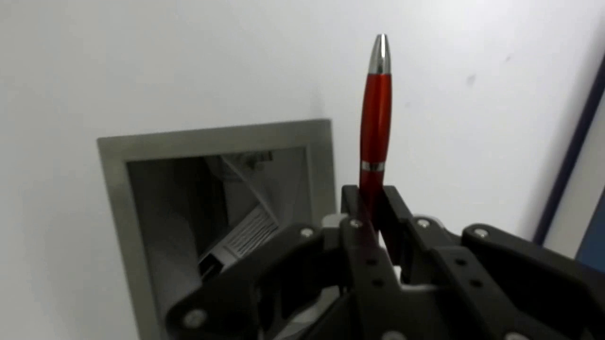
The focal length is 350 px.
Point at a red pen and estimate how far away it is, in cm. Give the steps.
Position in the image: (376, 96)
Endpoints: (361, 126), (389, 128)
Size in pixels = √((389 - 361)² + (128 - 126)²) = 28 px
Real size ≈ 1.2 cm
Depth = focal length · real size / size in pixels = 350 · 1.2 / 28 = 15.0 cm
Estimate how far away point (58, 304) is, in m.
0.278
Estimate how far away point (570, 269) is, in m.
0.101
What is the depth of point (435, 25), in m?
0.202
